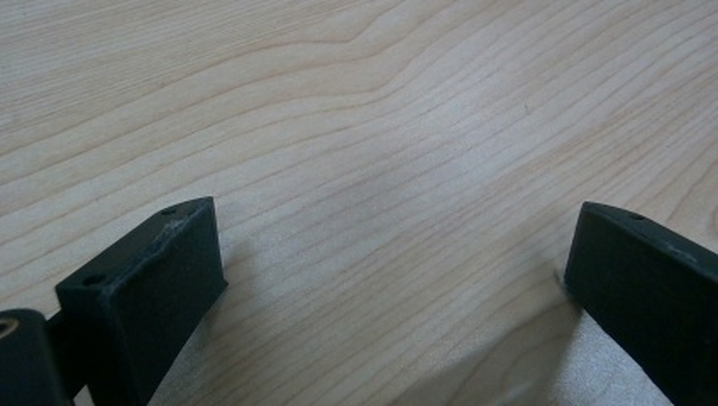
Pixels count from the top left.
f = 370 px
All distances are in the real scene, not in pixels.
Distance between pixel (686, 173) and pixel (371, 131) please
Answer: 10.0 centimetres
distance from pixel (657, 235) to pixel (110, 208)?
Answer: 13.5 centimetres
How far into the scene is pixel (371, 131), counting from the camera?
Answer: 12.1 centimetres
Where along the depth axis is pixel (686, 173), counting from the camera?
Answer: 11.5 centimetres
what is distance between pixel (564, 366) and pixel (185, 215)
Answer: 9.6 centimetres
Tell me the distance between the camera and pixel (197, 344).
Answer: 9.3 centimetres
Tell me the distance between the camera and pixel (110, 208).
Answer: 10.8 centimetres
